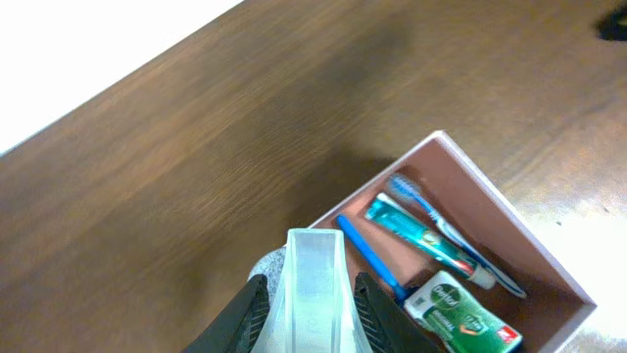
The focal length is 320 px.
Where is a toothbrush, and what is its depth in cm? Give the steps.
Position in the image: (402, 294)
Opposite edges: (337, 217), (404, 299)
Apparent size = √((404 - 337)² + (299 - 217)²) = 106 px
Physical size ≈ 11.0 cm
Depth = focal length · physical size / apparent size = 320 · 11.0 / 106 = 33.2 cm
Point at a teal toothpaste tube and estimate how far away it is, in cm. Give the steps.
Position in the image: (386, 214)
Opposite edges: (371, 203), (493, 277)
Apparent size = √((493 - 371)² + (277 - 203)²) = 143 px
Physical size ≈ 14.7 cm
Depth = focal length · physical size / apparent size = 320 · 14.7 / 143 = 32.9 cm
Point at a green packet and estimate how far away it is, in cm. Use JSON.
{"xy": [443, 307], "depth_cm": 30.1}
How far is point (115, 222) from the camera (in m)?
0.37
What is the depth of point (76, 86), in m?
0.39
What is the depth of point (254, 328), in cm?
7.5
